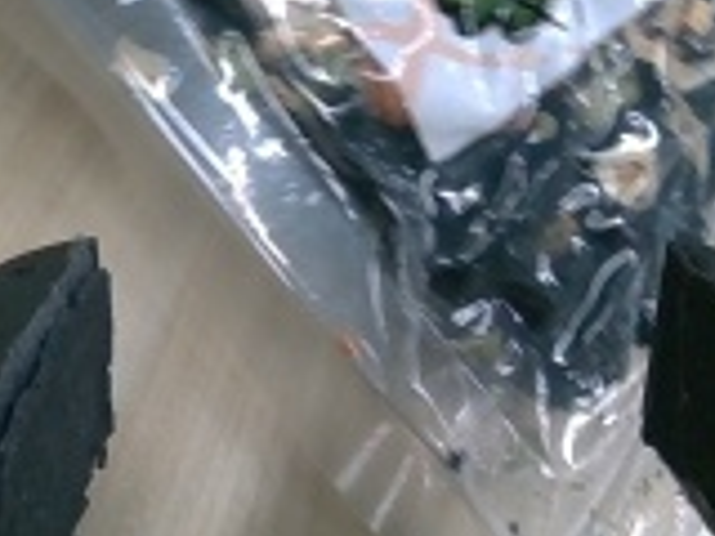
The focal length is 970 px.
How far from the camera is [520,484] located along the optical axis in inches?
5.35

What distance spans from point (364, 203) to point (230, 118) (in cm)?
2.0

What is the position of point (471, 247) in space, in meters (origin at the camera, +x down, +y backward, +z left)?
(-0.003, -0.130, -0.015)

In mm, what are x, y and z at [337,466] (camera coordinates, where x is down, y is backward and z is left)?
(27, -132, 3)

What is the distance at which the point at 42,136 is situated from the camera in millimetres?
133

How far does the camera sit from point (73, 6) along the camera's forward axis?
0.391ft

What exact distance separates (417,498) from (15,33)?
0.087m

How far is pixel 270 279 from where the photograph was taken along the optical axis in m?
0.138

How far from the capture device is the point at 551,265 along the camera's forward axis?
0.438ft

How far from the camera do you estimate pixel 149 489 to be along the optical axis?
0.121 meters

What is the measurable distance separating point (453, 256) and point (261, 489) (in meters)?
0.039

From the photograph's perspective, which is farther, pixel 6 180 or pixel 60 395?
pixel 6 180

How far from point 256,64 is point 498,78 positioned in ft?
0.108

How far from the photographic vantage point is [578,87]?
136 mm

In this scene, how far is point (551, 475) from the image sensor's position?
137mm

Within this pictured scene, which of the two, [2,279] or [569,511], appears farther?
[569,511]

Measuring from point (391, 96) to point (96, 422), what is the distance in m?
0.058

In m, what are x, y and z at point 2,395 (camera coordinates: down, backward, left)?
(0.009, -0.069, 0.026)

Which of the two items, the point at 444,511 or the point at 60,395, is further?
the point at 444,511

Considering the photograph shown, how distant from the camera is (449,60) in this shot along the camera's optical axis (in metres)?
0.130

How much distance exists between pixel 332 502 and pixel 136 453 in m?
0.027
